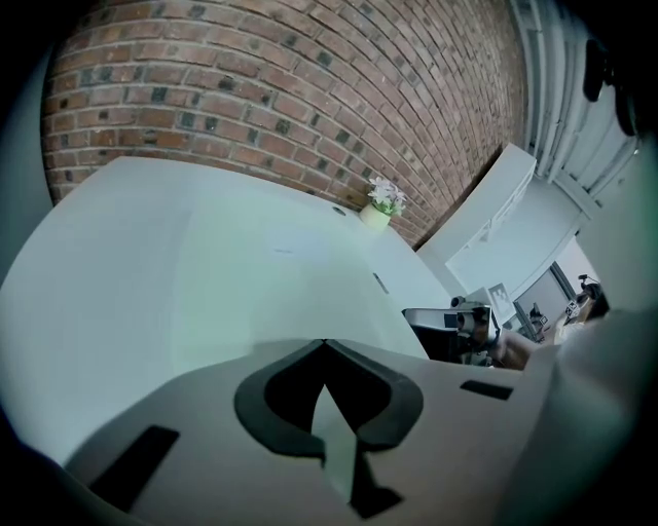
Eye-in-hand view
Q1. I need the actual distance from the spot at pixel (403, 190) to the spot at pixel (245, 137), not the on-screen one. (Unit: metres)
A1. around 0.747 metres

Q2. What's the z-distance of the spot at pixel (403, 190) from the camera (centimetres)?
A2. around 72.8 centimetres

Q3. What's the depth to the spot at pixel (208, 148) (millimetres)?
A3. around 307 millimetres

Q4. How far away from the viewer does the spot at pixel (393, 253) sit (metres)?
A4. around 0.564 metres

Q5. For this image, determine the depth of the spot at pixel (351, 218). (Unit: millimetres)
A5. around 574 millimetres

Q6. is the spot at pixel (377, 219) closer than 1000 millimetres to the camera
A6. yes

